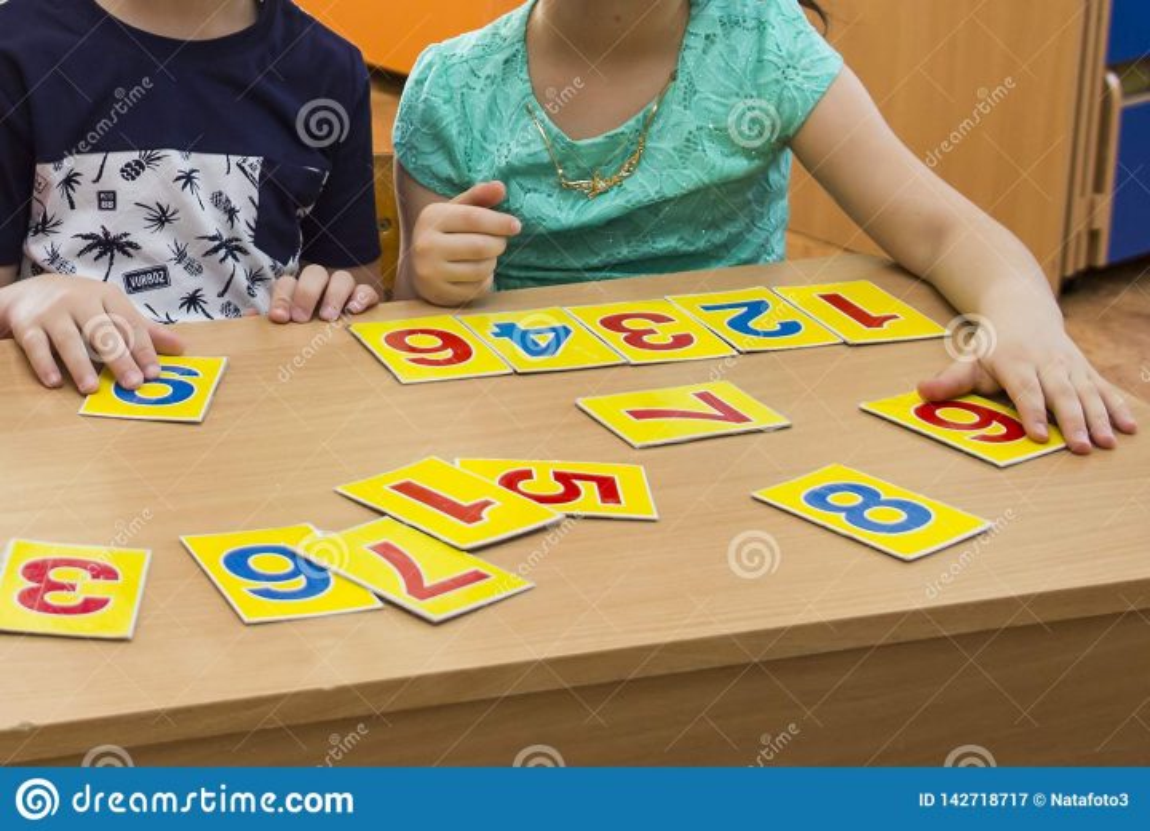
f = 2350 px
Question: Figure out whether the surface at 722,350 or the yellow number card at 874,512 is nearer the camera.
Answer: yellow number card at 874,512

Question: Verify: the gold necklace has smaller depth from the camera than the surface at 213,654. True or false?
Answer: false

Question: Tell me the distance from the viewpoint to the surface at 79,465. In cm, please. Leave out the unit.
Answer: 98.1

